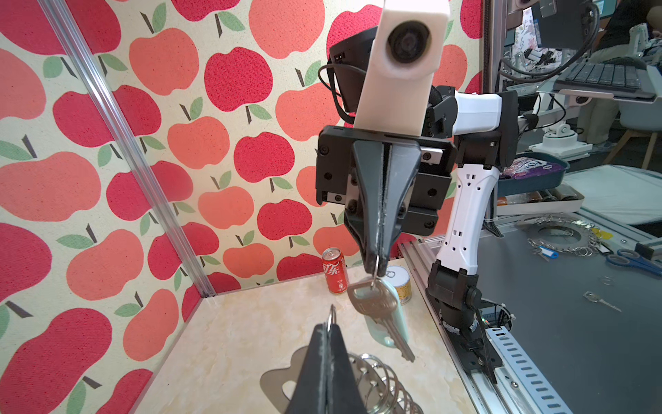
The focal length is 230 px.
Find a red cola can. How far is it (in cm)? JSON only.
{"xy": [332, 256], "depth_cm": 65.3}
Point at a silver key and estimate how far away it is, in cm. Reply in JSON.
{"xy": [373, 301], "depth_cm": 11.3}
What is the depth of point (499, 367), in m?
0.427
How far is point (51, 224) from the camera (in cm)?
49.4
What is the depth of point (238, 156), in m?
0.706
